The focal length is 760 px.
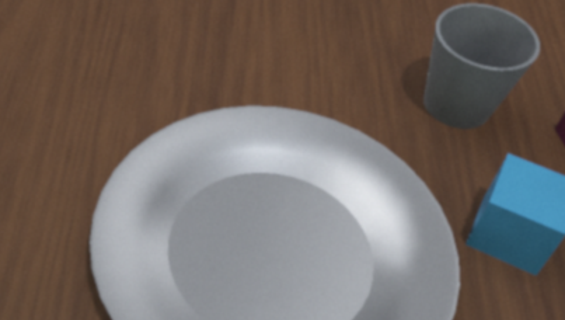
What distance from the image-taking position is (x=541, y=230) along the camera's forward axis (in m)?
0.564

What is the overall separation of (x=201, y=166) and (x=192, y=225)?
5.5 cm

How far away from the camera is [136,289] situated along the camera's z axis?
1.712 ft

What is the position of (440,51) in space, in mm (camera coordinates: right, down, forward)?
(127, -88, 639)

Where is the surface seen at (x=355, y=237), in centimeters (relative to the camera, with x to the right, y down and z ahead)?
(5.4, 5.9, 59.0)

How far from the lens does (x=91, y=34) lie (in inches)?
27.85

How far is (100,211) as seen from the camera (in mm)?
549

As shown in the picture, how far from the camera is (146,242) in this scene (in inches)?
21.83

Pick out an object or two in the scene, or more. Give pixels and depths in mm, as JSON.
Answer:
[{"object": "cup", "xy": [484, 42], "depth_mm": 692}, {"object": "plate", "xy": [275, 260], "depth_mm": 567}]

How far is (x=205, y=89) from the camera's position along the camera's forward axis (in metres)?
0.679

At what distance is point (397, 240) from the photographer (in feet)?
1.926

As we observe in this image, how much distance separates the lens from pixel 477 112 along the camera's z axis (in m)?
0.669
